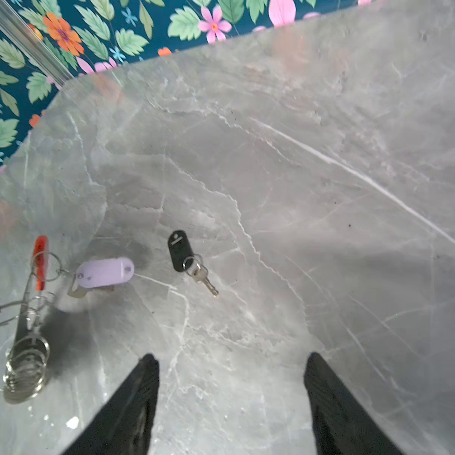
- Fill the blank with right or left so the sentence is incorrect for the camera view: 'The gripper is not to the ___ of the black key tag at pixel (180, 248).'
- right
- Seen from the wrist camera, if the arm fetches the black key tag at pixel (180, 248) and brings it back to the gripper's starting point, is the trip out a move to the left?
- yes
